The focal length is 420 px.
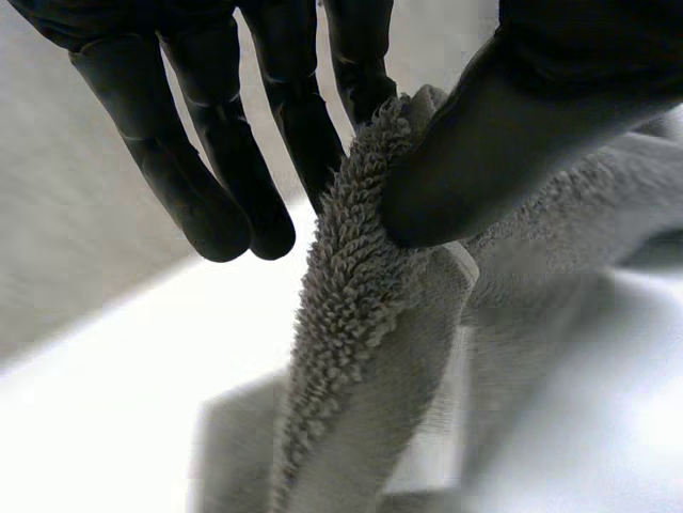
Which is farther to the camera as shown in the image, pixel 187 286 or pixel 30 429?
pixel 187 286

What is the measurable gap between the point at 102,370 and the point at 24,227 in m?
0.279

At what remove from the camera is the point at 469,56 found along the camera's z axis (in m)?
1.045

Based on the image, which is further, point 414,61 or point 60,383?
point 414,61

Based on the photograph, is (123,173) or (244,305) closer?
(244,305)

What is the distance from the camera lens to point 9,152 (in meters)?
0.573

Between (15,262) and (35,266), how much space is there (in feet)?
0.080

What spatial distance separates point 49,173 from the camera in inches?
23.72

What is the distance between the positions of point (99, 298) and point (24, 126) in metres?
0.267

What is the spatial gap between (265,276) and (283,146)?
356 millimetres

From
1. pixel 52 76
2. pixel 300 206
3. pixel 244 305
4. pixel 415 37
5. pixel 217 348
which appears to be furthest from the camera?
pixel 415 37

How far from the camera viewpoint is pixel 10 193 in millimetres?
580

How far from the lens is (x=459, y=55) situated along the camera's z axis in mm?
1025

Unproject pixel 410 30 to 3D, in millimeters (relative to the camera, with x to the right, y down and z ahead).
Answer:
(152, -514, 932)

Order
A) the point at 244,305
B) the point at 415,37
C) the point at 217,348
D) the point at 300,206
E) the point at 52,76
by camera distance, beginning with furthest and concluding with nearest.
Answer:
1. the point at 415,37
2. the point at 300,206
3. the point at 52,76
4. the point at 244,305
5. the point at 217,348

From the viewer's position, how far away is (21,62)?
568 millimetres

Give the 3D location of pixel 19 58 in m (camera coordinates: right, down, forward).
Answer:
(-0.440, -0.275, 0.566)

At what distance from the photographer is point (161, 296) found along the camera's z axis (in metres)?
0.622

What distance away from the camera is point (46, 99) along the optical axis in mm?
588

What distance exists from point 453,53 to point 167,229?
2.576 feet

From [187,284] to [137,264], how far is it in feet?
0.416

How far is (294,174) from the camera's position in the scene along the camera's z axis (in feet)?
2.708

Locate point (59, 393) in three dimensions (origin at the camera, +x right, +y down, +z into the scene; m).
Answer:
(-0.317, 0.150, 0.464)
